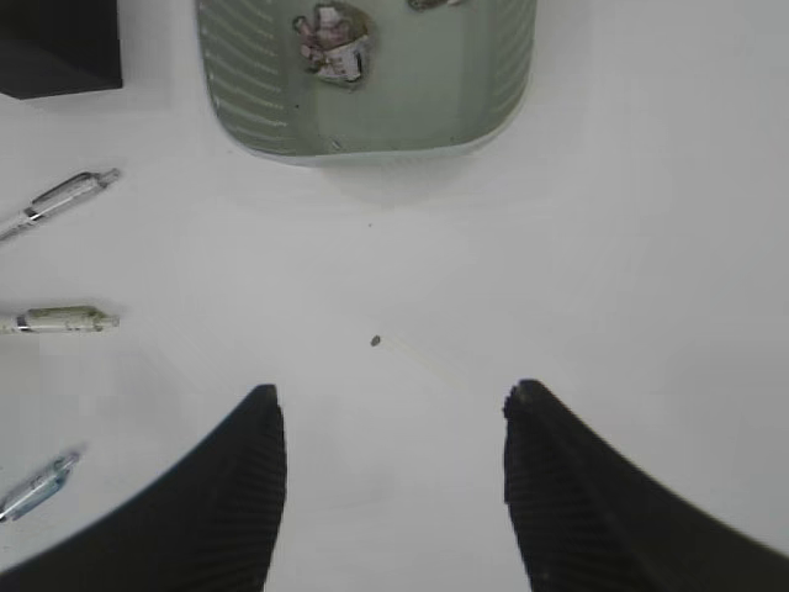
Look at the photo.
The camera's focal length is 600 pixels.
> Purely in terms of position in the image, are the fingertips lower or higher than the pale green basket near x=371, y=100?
In the image, the fingertips appear lower than the pale green basket near x=371, y=100.
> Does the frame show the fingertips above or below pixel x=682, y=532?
The fingertips appear above pixel x=682, y=532 in the frame.
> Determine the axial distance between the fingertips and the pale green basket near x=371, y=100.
I'd say 274 millimeters.
